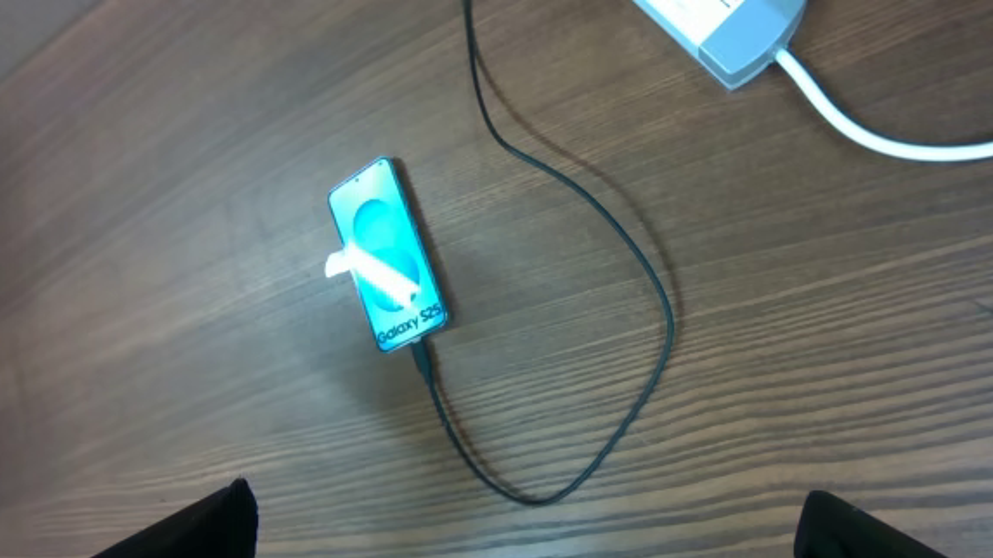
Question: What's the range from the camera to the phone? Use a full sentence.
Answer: The depth of the phone is 45cm.

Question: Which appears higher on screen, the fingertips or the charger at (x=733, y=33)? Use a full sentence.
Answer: The charger at (x=733, y=33) is higher in the picture.

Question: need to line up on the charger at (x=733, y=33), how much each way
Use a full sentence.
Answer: The gripper is lined up with the charger at (x=733, y=33) once it moves 12cm to the right and 8cm up.

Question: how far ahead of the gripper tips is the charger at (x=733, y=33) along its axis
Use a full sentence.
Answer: Along the tool axis, the charger at (x=733, y=33) sits beyond the tool tip by 30cm.

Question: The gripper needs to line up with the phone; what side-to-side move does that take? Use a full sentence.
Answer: Seen from the wrist camera, the phone is offset from the fingertips by 13cm to the left.

